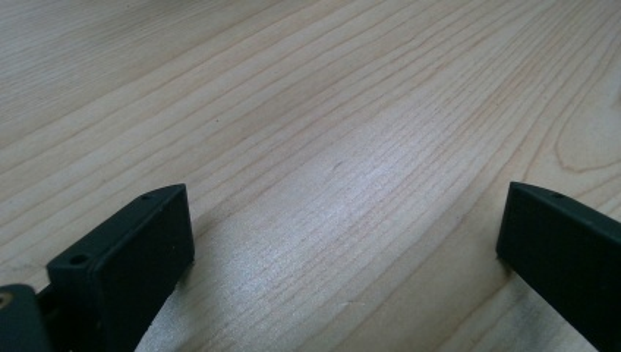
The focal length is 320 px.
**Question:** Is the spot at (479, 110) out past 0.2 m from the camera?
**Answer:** No.

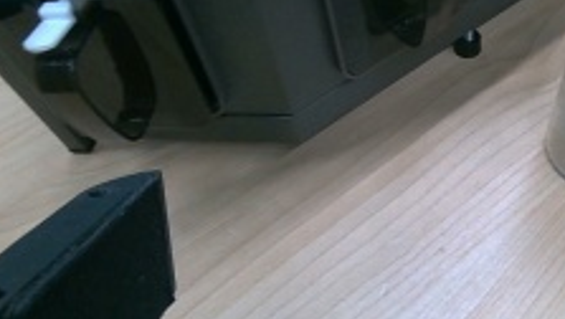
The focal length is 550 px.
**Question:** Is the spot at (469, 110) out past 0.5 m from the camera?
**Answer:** No.

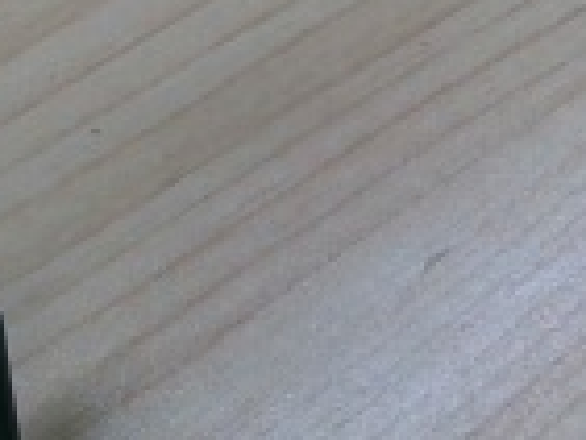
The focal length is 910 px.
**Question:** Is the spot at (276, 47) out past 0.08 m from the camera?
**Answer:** Yes.

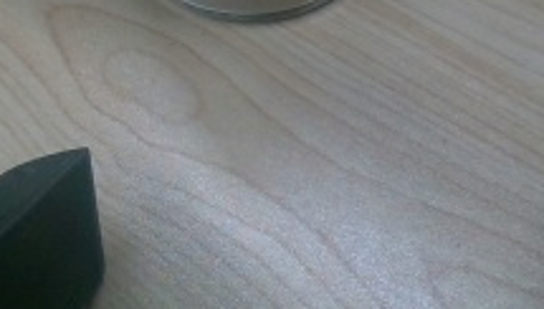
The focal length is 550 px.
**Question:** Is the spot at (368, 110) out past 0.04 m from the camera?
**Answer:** Yes.

